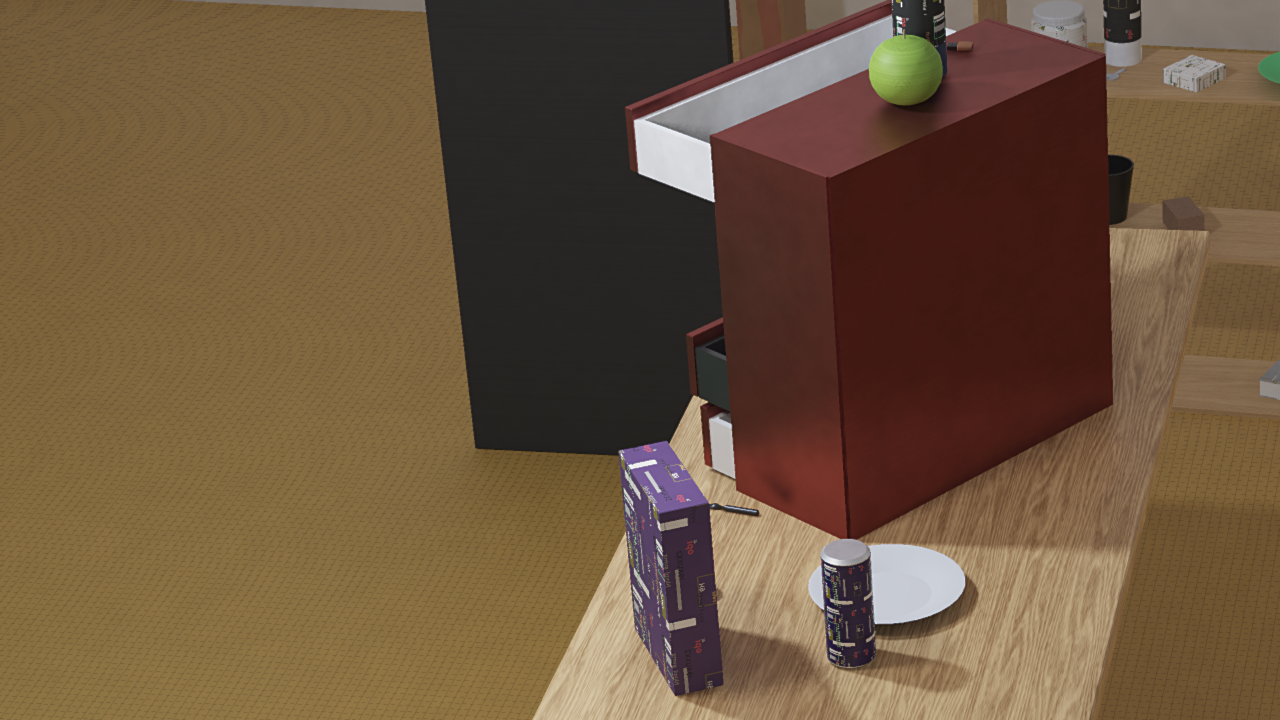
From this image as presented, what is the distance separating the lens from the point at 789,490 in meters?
4.03

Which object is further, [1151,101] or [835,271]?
[1151,101]

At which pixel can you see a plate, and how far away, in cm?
[906,583], 388.0 cm

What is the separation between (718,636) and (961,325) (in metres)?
0.53

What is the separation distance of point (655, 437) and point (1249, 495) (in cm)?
96.6

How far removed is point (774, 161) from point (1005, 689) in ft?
2.07

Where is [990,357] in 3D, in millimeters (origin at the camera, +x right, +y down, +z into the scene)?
(405, -3, 4049)

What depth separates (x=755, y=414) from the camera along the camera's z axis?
4.03m

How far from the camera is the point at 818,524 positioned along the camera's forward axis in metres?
4.01

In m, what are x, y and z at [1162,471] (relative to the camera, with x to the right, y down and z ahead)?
(0.833, 0.178, 5.589)

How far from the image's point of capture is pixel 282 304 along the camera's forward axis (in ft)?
21.04

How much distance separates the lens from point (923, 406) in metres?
4.00

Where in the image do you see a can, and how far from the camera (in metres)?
(848, 603), 3.696 metres

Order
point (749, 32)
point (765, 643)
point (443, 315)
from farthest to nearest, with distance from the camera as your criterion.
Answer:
point (749, 32) > point (443, 315) > point (765, 643)

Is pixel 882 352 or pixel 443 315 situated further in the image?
pixel 443 315

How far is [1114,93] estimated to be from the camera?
18.198 feet

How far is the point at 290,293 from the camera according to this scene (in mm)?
6452

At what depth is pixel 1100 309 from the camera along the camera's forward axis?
4.16 meters

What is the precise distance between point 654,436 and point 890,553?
1.84 m
